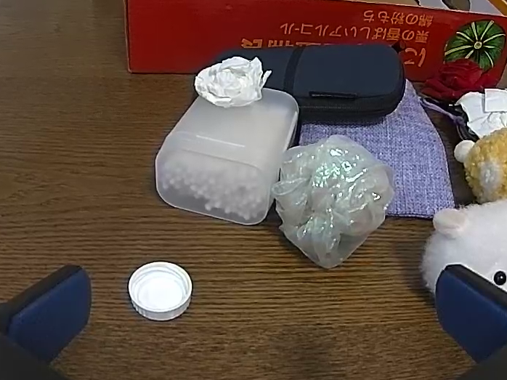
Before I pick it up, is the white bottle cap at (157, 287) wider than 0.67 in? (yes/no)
Yes.
